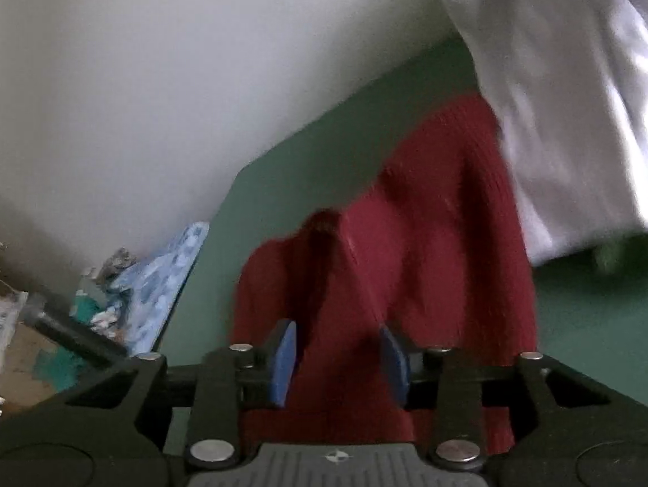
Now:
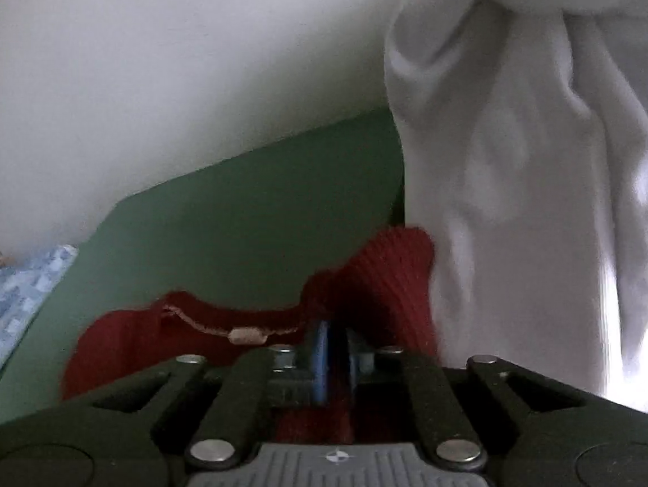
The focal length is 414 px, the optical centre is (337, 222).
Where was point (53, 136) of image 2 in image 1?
[162, 127]
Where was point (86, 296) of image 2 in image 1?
[235, 256]
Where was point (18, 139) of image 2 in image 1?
[126, 140]
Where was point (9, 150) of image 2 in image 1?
[119, 152]
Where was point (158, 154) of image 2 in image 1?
[271, 117]
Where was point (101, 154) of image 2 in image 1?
[215, 131]
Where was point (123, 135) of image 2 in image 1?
[232, 108]
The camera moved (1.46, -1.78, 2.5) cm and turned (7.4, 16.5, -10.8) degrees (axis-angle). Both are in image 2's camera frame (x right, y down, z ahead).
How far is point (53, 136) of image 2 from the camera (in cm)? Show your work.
In image 1: (162, 127)
Lens distortion: too large to triangulate
Depth ≈ 62.0 cm
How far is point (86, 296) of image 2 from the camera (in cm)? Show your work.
In image 1: (235, 256)
Lens distortion: too large to triangulate
Depth ≈ 35.7 cm
